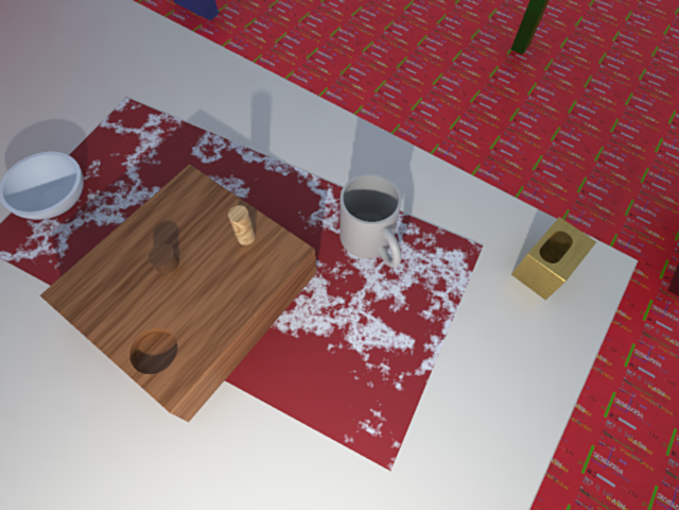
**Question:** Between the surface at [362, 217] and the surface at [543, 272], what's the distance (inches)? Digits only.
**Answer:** 8.8

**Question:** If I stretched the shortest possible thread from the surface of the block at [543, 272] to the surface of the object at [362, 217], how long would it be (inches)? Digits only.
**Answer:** 5.5

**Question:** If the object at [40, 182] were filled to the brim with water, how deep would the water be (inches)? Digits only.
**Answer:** 1.4

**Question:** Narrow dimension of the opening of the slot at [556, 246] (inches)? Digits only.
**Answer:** 1.0

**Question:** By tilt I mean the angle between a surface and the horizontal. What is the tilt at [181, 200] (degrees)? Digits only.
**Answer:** 0

